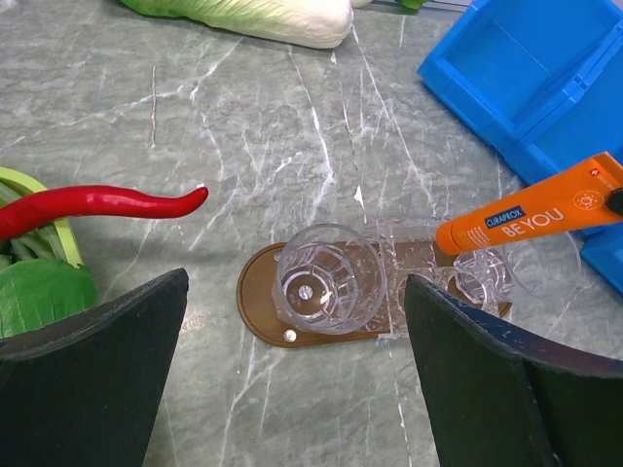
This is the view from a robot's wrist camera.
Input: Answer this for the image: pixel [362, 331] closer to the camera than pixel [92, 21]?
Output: yes
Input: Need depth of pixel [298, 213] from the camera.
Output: 16.5 in from the camera.
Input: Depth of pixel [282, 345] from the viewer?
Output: About 13.8 in.
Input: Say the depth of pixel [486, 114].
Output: It's 18.5 in away.
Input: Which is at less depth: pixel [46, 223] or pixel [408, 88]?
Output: Pixel [46, 223] is nearer.
